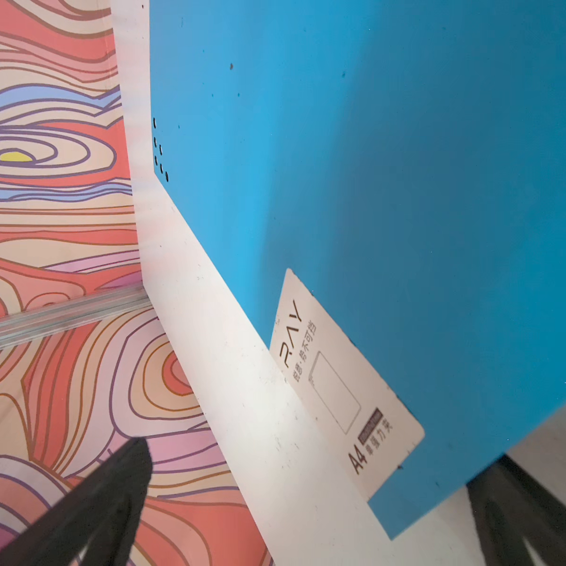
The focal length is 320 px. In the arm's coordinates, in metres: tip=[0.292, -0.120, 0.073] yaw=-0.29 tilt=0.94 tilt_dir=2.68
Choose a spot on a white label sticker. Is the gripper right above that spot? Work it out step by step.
White label sticker: pixel (372, 431)
Going straight down, the gripper lands at: (370, 412)
Offset right in the image ≈ 0.002 m
Offset up in the image ≈ -0.007 m
Image right, in the arm's axes = (cos(yaw), sin(yaw)) = (cos(-0.29), sin(-0.29)) = (0.958, -0.286)
Image up, in the arm's axes = (-sin(yaw), cos(yaw)) = (0.286, 0.958)
Move = offset right · image right + offset up · image up = 0.002 · (0.958, -0.286) + (-0.007) · (0.286, 0.958) = (0.000, -0.007) m
Target = tip + move = (0.292, -0.120) + (0.000, -0.007) = (0.292, -0.127) m
Distance to move = √(0.000² + (-0.007)²) = 0.007 m
Lined up (within 0.02 m)? 0.007 < 0.02, so yes
